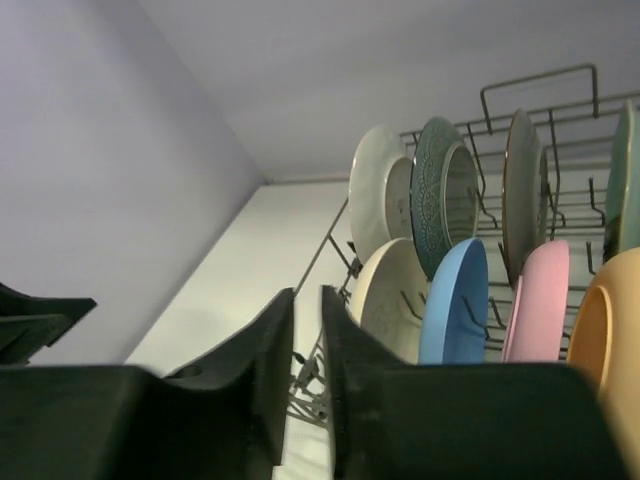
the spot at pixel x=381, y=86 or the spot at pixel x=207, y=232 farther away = spot at pixel x=207, y=232
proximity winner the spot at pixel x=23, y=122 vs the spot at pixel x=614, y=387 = spot at pixel x=614, y=387
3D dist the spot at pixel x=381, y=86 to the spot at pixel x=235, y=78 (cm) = 35.7
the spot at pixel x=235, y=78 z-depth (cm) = 88.8
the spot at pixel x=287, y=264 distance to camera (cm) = 79.5
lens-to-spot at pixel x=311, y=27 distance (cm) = 70.2
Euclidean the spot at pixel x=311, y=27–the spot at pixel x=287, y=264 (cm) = 44.1
